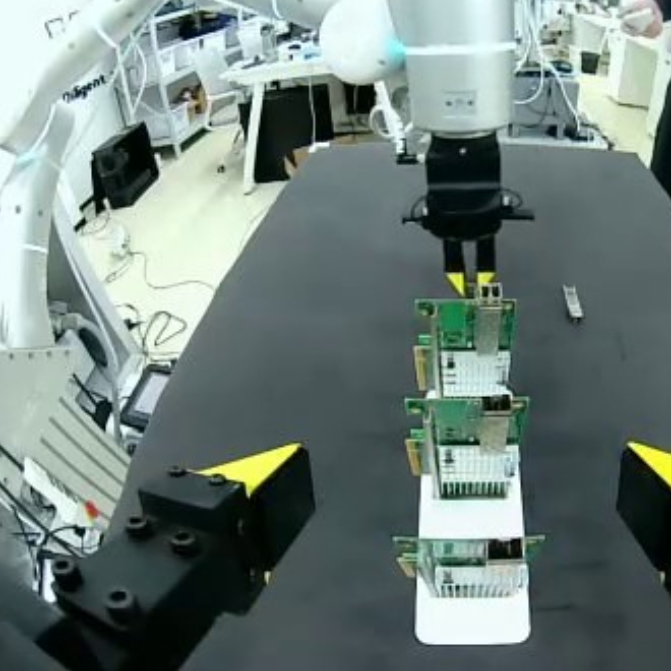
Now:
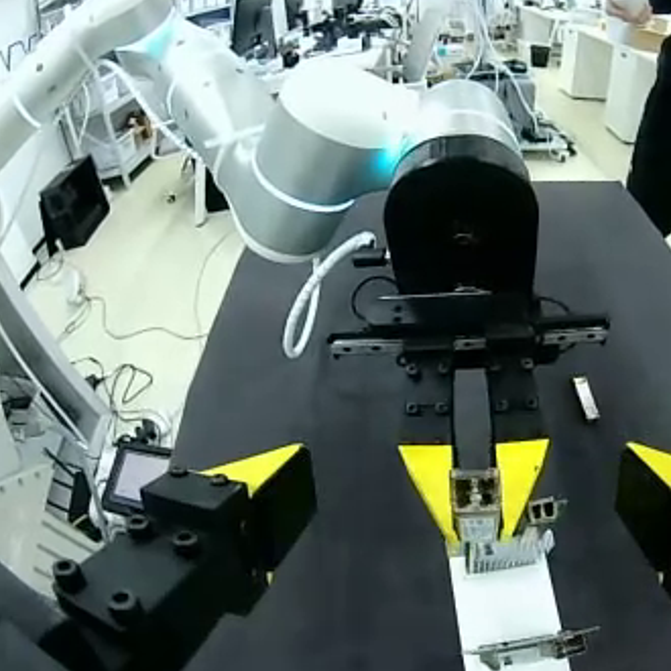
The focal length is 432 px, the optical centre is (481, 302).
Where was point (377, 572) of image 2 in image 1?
[357, 417]
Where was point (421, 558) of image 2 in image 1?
[400, 409]
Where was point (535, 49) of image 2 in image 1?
[585, 56]
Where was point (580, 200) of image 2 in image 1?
[598, 167]
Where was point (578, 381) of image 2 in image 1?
[566, 287]
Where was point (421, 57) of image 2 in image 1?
hidden
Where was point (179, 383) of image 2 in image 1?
hidden
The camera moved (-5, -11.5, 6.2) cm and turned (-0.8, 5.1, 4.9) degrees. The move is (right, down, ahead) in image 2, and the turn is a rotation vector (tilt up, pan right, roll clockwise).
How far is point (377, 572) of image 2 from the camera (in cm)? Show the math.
Same point in image 1: (357, 417)
Lens distortion: too large to triangulate
Estimated depth ≈ 30.2 cm
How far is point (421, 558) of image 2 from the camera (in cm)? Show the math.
Same point in image 1: (400, 409)
Lens distortion: too large to triangulate
Estimated depth ≈ 31.4 cm
